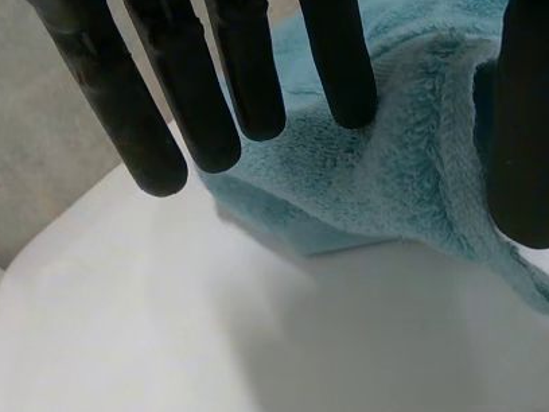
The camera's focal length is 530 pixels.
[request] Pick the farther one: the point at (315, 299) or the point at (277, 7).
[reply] The point at (277, 7)
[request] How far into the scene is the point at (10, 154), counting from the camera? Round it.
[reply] 60 centimetres
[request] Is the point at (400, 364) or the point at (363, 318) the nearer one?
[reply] The point at (400, 364)
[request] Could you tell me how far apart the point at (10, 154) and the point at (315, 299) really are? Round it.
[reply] 51 centimetres
